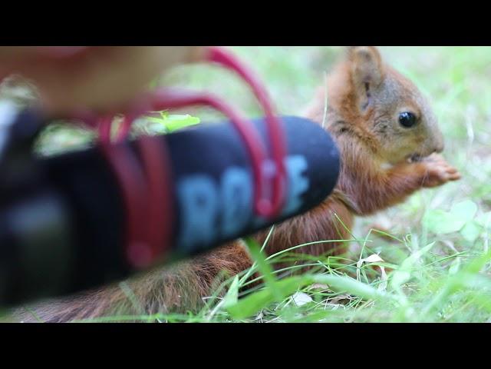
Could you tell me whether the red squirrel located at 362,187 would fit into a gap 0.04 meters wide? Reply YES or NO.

NO.

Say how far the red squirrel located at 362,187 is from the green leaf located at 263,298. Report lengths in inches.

About 6.2 inches.

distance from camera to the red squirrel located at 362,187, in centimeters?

About 47.9 centimeters.

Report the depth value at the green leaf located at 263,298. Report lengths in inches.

About 13.4 inches.

